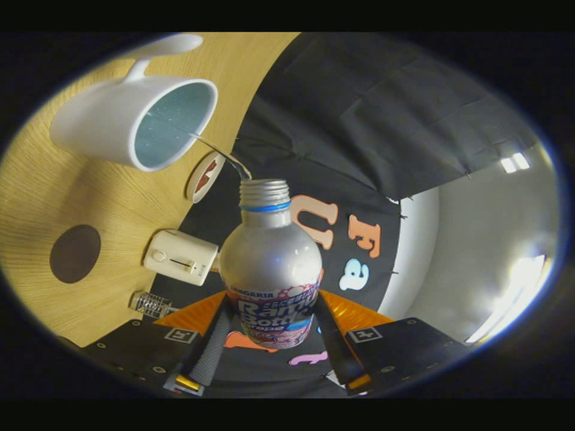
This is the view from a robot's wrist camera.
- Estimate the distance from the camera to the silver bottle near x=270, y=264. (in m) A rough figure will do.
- 0.10 meters.
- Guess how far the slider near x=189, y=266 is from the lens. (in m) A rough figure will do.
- The depth is 0.41 meters.
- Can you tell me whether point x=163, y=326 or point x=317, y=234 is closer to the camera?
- Point x=163, y=326, it seems.
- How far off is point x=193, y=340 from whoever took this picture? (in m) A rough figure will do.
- 0.06 meters from the camera.
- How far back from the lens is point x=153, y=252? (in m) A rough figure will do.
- Point x=153, y=252 sits about 0.36 meters away.
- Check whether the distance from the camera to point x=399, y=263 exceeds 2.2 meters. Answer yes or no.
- no
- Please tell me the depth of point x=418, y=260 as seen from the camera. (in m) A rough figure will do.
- Its depth is about 1.30 meters.
